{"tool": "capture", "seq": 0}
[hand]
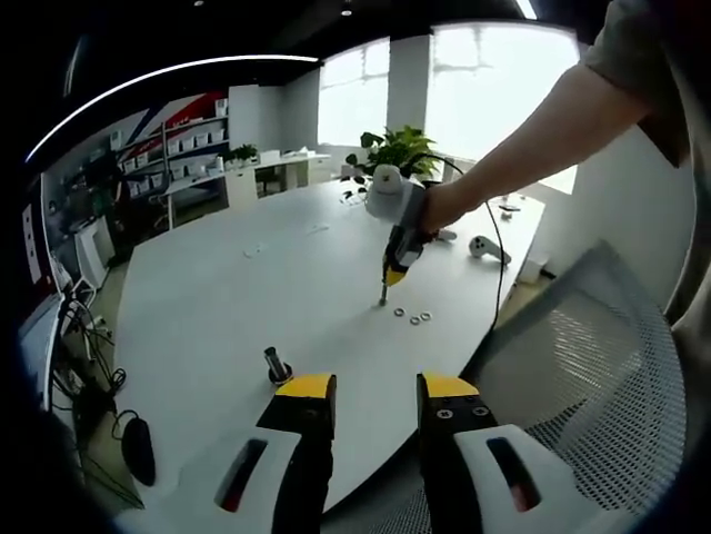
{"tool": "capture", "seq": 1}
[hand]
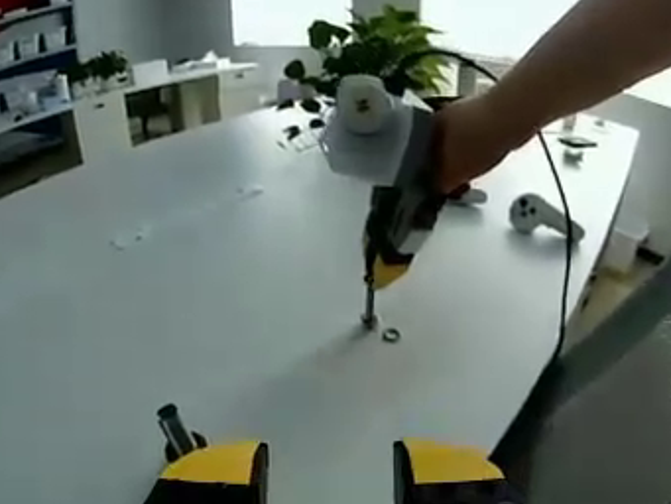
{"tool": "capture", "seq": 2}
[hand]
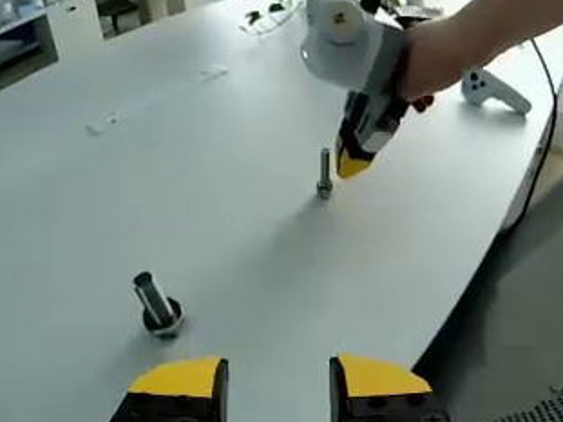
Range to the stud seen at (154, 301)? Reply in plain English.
Estimated at 0.28 m.
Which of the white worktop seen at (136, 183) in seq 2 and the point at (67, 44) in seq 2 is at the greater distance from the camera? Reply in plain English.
Farther: the point at (67, 44) in seq 2
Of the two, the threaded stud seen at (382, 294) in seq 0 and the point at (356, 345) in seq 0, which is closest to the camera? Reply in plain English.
The nearer one is the point at (356, 345) in seq 0.
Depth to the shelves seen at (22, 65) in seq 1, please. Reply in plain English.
Roughly 3.81 m.
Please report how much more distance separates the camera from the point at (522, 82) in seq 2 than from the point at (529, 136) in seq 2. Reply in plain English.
By about 0.14 m.
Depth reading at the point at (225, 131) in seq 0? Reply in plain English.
3.92 m from the camera.
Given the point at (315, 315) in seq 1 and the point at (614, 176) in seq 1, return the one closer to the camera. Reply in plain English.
The point at (315, 315) in seq 1, by the look of it.
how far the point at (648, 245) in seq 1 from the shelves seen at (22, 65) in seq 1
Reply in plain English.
roughly 6.57 m
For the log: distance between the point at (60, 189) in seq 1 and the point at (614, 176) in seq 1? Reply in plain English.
1.40 m
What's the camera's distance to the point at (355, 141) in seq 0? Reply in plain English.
Roughly 3.43 m from the viewpoint.
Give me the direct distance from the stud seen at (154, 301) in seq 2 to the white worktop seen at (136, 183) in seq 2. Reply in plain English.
Around 0.24 m, point to point.
